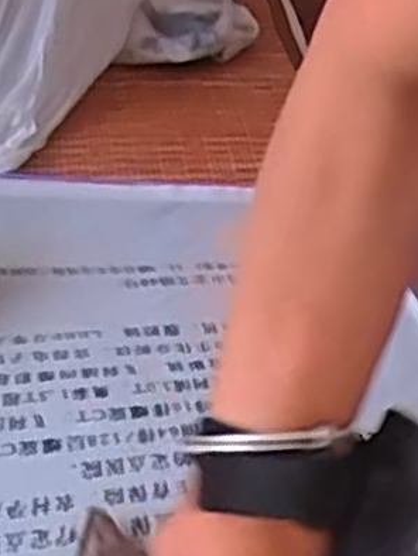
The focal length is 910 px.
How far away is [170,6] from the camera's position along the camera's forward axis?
76.9 cm

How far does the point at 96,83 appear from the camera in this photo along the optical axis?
714 millimetres

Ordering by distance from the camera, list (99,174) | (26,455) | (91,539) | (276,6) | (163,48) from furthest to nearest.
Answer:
(276,6)
(163,48)
(99,174)
(26,455)
(91,539)

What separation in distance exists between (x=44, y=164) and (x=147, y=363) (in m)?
0.21

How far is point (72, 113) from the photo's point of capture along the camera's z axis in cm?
69.0

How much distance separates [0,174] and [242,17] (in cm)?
27.3

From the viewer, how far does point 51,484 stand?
45.2 cm

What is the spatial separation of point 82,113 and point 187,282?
190 mm

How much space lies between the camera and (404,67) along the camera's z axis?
0.31 metres

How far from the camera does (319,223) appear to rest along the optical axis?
333mm

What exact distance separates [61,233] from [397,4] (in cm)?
36.3

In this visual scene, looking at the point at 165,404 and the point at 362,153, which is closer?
the point at 362,153

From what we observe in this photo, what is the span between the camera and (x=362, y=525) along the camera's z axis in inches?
13.90

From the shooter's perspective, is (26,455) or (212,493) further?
(26,455)

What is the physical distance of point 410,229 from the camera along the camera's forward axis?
0.34 metres

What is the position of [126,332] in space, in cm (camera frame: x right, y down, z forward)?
(-4.8, 3.1, 53.9)

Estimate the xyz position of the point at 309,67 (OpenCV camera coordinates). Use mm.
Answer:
(38, -79, 334)

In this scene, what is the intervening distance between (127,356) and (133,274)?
0.256 feet

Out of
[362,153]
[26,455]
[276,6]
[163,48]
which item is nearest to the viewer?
[362,153]

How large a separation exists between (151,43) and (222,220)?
7.32 inches

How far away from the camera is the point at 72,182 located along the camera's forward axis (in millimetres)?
653

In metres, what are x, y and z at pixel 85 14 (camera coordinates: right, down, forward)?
(-0.096, -0.204, 0.691)

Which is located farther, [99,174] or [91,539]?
[99,174]
